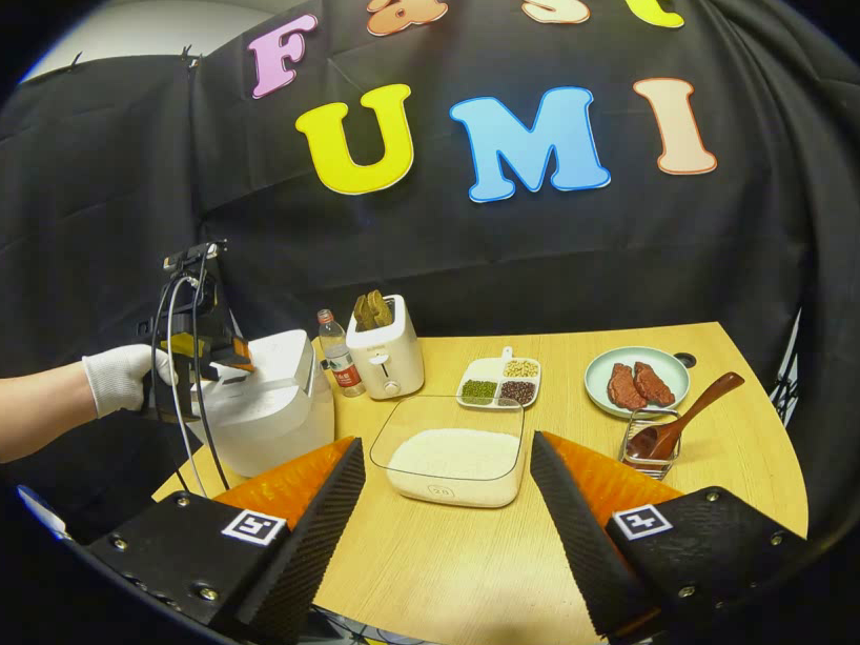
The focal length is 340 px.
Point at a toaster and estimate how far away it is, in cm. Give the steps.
Position in the image: (390, 355)
Edges: (355, 360), (416, 338)
Size in the image = sqrt((416 - 355)**2 + (360 - 338)**2) = 65 px
Actual size ~ 12.9 cm
Distance from the camera = focal length * actual size / size in the image = 340 * 12.9 / 65 = 67.5 cm
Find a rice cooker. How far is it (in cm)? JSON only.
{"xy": [272, 411], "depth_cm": 43.0}
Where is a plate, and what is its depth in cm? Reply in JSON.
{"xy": [598, 380], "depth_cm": 58.9}
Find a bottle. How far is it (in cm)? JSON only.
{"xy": [339, 363], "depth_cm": 66.7}
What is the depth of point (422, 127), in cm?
72.8
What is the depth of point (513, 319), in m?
0.898
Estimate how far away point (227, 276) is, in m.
0.991
